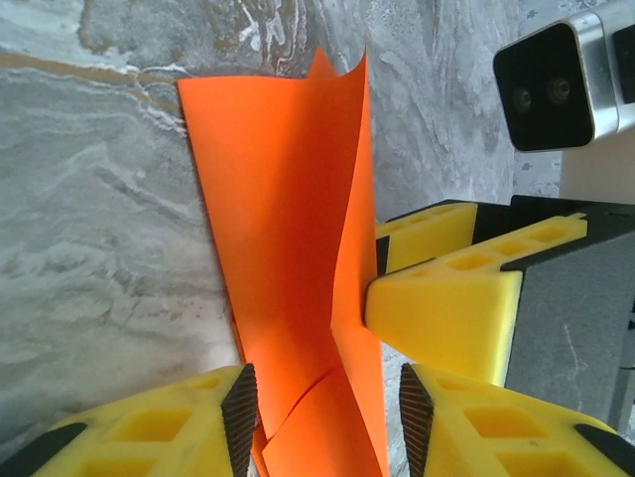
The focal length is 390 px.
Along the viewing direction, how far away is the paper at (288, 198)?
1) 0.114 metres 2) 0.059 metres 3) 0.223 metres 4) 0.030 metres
1)
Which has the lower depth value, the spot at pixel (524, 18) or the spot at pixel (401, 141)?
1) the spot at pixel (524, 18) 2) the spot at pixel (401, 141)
2)
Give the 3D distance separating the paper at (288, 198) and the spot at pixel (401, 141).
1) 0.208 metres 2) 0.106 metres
2)
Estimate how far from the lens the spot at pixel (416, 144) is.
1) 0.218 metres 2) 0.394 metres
1)
